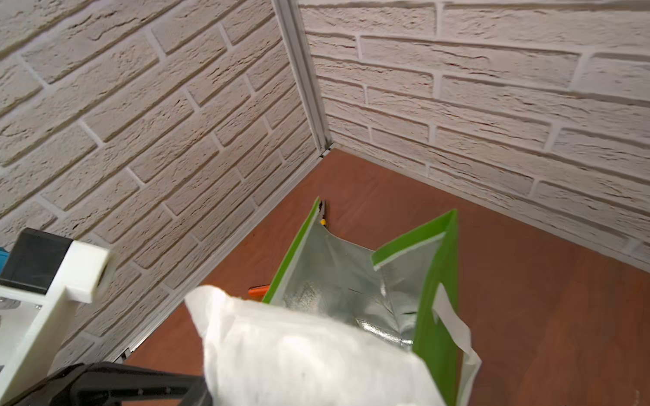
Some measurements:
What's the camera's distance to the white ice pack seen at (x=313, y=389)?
About 6.9 cm.
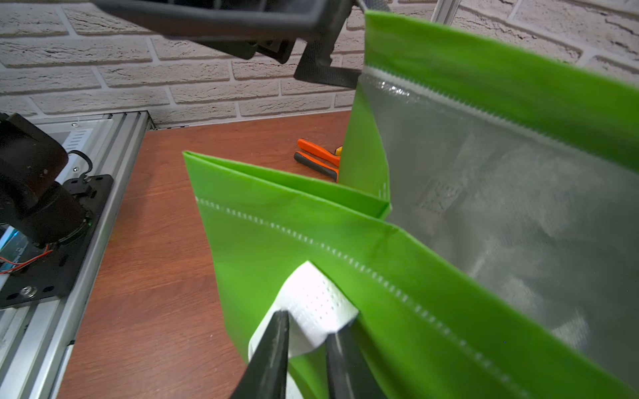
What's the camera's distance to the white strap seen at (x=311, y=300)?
About 8.3 cm.
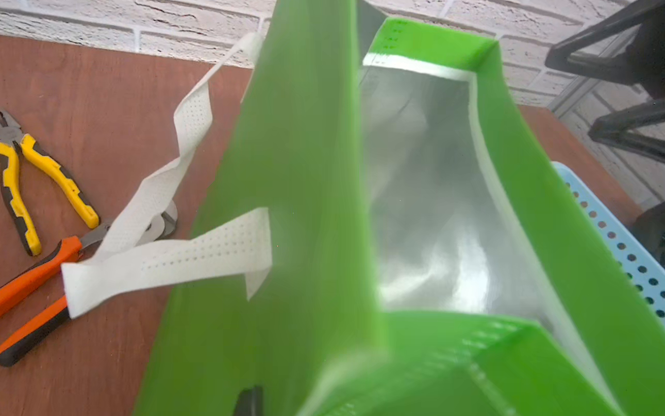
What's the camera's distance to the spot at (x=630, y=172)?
About 82.6 cm.
